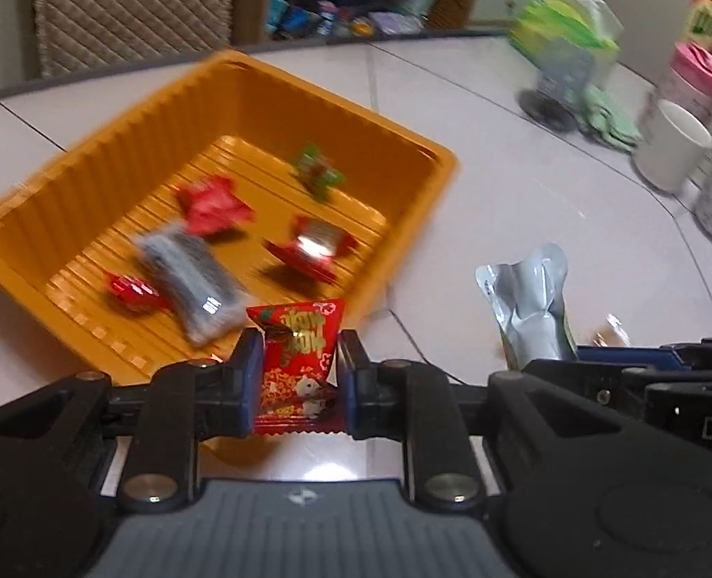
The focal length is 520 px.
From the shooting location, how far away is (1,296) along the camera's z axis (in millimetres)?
284

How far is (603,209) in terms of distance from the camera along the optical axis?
0.497 m

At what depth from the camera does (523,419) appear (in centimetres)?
8.2

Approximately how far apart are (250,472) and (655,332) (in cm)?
36.0

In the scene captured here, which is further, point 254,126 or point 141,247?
point 254,126

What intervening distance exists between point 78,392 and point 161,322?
23.1 cm

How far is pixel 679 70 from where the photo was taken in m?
0.542

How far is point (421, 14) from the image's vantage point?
1248 mm

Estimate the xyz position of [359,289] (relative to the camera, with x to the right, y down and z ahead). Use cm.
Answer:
(0.2, 0.0, 28.3)

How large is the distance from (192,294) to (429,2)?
1249 millimetres

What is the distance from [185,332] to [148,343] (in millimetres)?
25

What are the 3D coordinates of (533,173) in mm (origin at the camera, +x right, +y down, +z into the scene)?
(187, -115, 504)

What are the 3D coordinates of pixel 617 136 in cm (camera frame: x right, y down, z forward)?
(33.7, -17.9, 57.1)

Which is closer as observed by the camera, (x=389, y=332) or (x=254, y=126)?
(x=389, y=332)

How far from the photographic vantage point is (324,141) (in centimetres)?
39.6

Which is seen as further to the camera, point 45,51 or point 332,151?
point 45,51

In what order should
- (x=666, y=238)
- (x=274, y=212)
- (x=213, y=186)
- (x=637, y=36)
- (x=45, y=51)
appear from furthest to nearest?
(x=637, y=36) → (x=45, y=51) → (x=666, y=238) → (x=274, y=212) → (x=213, y=186)

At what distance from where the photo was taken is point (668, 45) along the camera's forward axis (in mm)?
1055

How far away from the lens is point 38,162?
14.11 inches

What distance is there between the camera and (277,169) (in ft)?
1.351

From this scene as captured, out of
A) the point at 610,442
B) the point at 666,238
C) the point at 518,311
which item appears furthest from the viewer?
the point at 666,238

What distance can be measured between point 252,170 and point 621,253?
14.21 inches

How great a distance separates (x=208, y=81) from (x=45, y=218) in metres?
0.173
